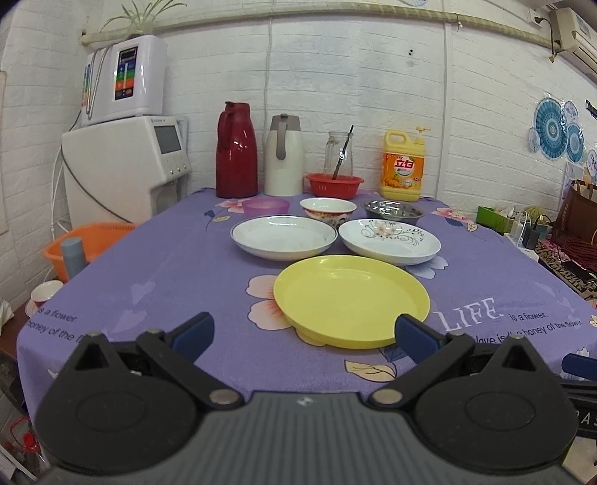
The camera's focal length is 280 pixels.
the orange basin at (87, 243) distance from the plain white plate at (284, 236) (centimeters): 72.4
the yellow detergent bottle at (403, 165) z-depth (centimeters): 85.4
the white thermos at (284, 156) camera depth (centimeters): 77.5
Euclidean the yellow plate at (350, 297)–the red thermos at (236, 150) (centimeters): 63.5
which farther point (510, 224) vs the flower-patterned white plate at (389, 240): point (510, 224)
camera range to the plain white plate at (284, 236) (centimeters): 49.3
